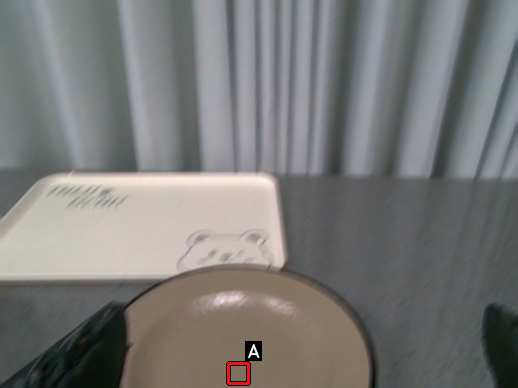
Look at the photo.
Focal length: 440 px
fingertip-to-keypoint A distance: 11.5 in
